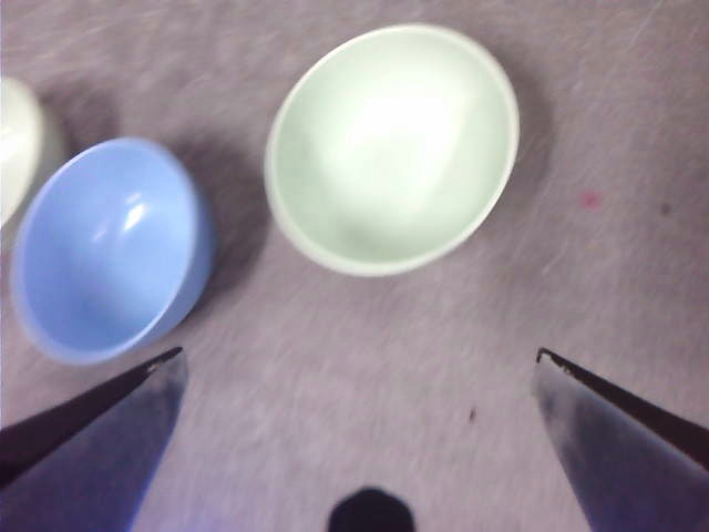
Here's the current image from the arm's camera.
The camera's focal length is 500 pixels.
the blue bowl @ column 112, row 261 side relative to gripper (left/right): left
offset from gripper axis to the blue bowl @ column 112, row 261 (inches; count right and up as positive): (-7.1, -2.2)
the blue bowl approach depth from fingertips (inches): 8.8
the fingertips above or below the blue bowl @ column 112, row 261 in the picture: below
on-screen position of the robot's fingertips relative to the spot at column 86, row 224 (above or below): below
